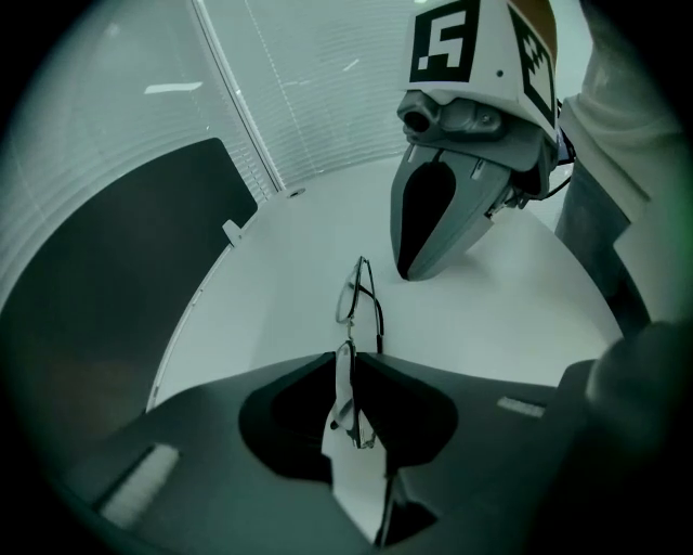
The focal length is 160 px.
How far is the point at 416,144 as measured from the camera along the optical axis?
0.106m

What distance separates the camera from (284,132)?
1.545 feet

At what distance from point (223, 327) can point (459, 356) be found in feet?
0.889

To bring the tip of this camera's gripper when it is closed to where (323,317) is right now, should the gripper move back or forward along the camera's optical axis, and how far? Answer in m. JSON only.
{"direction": "forward", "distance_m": 0.054}

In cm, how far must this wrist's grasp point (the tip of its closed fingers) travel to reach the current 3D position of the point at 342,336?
3.7

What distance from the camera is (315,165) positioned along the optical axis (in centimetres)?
55.8

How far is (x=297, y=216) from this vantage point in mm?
356

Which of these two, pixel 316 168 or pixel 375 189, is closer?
pixel 375 189

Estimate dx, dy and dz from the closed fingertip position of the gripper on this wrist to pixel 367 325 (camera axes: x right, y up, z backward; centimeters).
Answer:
(1.1, 0.7, -3.5)

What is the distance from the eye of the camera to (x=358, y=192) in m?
0.350

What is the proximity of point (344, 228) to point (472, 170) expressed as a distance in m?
0.207

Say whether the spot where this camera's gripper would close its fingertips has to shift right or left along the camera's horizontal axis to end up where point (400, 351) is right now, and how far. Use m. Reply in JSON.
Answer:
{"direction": "right", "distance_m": 0.035}

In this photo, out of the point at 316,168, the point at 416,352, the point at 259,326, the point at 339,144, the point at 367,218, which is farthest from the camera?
the point at 316,168

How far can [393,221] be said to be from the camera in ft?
0.430

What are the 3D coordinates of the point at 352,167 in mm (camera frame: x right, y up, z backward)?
(20, 395, -534)

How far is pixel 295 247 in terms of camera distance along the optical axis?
26.6 cm

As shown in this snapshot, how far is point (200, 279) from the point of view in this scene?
0.260 m

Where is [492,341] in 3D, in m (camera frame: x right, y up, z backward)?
(0.118, -0.054, -0.101)

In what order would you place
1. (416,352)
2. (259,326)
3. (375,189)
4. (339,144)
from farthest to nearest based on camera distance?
(339,144) > (375,189) > (259,326) > (416,352)

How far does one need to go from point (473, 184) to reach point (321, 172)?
0.637m

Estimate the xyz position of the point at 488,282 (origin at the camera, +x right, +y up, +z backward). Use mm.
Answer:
(142, -7, -133)

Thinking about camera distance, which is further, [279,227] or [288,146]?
[288,146]

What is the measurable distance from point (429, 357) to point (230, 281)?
31.5cm

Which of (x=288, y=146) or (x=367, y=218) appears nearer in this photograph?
(x=367, y=218)

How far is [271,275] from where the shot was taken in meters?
0.233

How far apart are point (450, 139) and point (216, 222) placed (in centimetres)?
43.1

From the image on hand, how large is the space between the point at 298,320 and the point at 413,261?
0.129 metres
